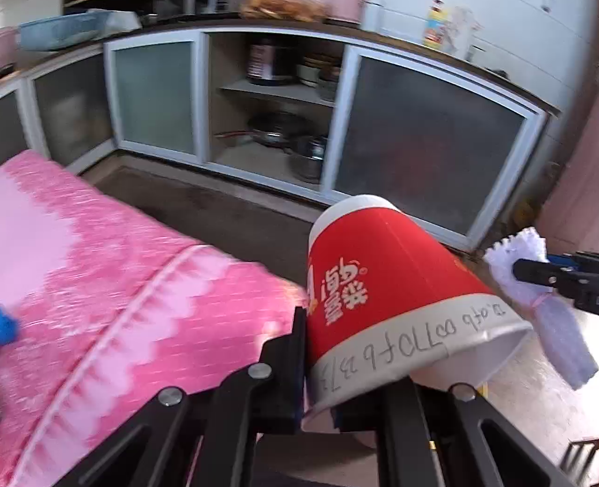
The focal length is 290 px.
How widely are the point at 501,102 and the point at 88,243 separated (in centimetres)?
96.5

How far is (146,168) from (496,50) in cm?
181.7

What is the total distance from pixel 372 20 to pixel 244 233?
3.026 feet

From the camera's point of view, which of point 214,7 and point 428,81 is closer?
point 428,81

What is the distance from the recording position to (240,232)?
1.09m

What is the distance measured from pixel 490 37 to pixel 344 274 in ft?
4.72

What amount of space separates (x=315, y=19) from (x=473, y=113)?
58.4 cm

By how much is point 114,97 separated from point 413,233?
1.53m

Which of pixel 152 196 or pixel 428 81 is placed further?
pixel 152 196

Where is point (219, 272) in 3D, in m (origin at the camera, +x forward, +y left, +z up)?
(0.271, 0.078, -0.028)

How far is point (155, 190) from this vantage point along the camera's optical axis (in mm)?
1239

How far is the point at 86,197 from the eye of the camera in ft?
1.06

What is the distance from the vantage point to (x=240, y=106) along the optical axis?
3.976ft

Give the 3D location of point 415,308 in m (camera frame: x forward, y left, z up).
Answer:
(0.074, -0.032, -0.018)

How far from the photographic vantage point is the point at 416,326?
6.9cm

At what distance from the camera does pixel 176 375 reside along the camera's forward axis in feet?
0.61

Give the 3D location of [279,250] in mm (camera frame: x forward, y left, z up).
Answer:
(1038, 73, -27)

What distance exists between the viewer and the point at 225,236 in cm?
106.3

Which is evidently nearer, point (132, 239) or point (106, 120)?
point (132, 239)

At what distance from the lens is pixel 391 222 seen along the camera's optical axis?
0.376 ft

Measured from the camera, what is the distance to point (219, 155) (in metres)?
1.21

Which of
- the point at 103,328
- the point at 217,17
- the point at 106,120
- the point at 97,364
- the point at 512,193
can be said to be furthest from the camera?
the point at 106,120

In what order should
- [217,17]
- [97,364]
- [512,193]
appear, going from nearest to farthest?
[97,364] < [512,193] < [217,17]
